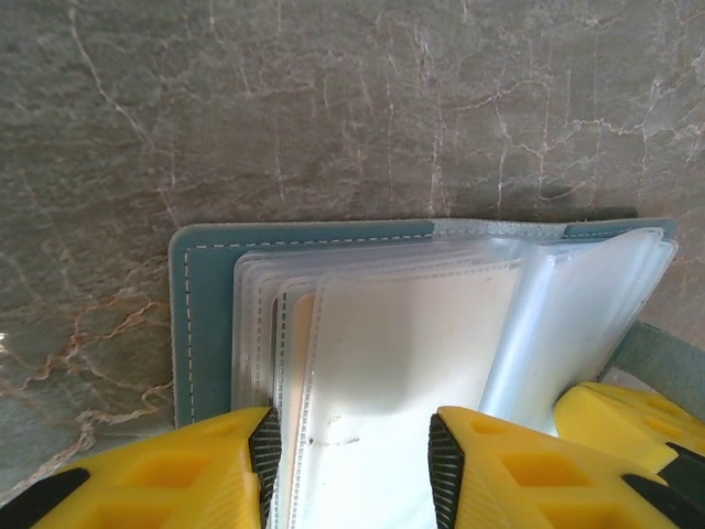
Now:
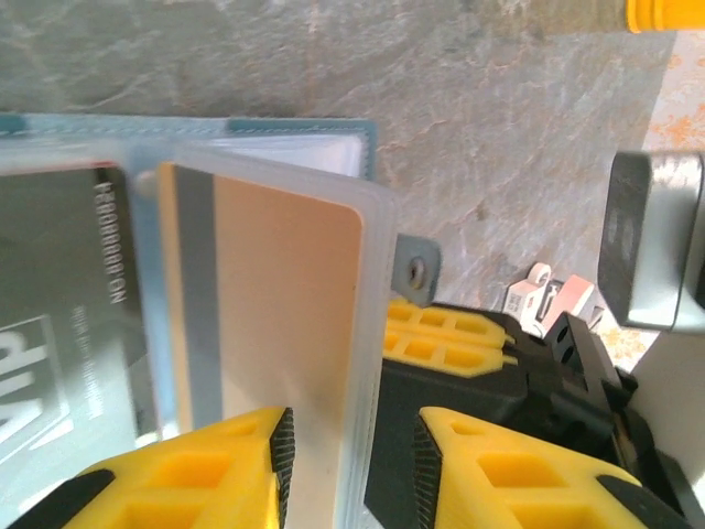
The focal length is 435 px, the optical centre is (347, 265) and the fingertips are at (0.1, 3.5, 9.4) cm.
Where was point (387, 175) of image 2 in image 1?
[680, 285]
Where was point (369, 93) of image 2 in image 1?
[700, 214]
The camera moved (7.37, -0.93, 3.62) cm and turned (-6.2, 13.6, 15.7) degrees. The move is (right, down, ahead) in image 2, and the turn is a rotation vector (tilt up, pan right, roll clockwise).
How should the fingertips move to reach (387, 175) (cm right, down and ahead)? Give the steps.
Same point in image 1: (680, 285)
Lens distortion: small
Without the rotation = (680, 285) rotated by (6.2, -13.6, -15.7) degrees = (531, 172)
Shift in x = 531 - 387 = 144 px
Pixels from centre = 531 - 347 = 184 px
Depth = (focal length * move right - pixels from centre * move ahead) / shift = (435 * 7.37 - 184 * 3.62) / 144 = (3205.95 - 666.08) / 144 = 2539.87 / 144 = 17.6 cm
Right of the camera = (x - centre x) * depth / focal length = (387 - 347) * 17.6 / 435 = 1.6 cm
Down from the camera = (y - centre y) * depth / focal length = (175 - 265) * 17.6 / 435 = -3.6 cm
From the fingertips = (right, down, depth) - fingertips = (1.6, -3.6, 17.6) - (0.1, 3.5, 9.4) = (1.5, -7.1, 8.2) cm
Between the fingers? no
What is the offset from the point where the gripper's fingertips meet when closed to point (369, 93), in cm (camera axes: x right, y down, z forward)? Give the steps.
Same point in image 1: (700, 214)
Lens distortion: small
Without the rotation = (700, 214) rotated by (6.2, -13.6, -15.7) degrees = (533, 105)
Shift in x = 533 - 369 = 164 px
Pixels from centre = 533 - 347 = 186 px
Depth = (focal length * move right - pixels from centre * move ahead) / shift = (435 * 7.37 - 186 * 3.62) / 164 = (3205.95 - 673.32) / 164 = 2532.63 / 164 = 15.4 cm
Right of the camera = (x - centre x) * depth / focal length = (369 - 347) * 15.4 / 435 = 0.8 cm
Down from the camera = (y - centre y) * depth / focal length = (93 - 265) * 15.4 / 435 = -6.1 cm
From the fingertips = (right, down, depth) - fingertips = (0.8, -6.1, 15.4) - (0.1, 3.5, 9.4) = (0.7, -9.6, 6.0) cm
Between the fingers? no
